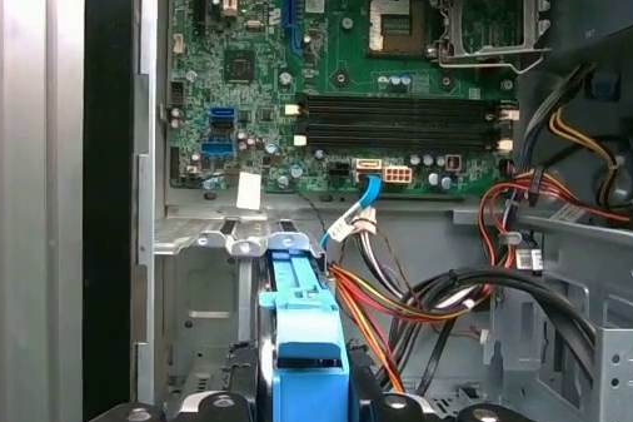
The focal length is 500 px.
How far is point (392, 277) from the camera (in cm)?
33.0
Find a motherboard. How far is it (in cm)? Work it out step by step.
Location: (357, 19)
Edge pixels: (170, 38), (537, 38)
Size in the image = 537 − 170 = 367 px
True size ≈ 24.6 cm
Distance = focal length × true size / size in the image = 500 × 24.6 / 367 = 33.5 cm
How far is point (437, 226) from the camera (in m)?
0.367
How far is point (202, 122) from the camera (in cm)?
34.7
